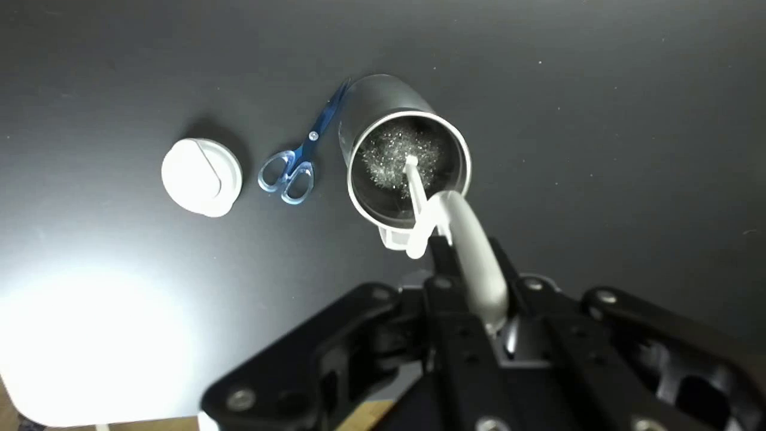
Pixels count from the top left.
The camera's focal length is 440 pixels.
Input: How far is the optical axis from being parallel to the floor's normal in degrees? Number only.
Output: 24
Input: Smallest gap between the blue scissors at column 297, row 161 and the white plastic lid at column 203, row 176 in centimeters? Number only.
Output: 2.1
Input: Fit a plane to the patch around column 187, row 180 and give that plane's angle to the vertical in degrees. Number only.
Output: 87
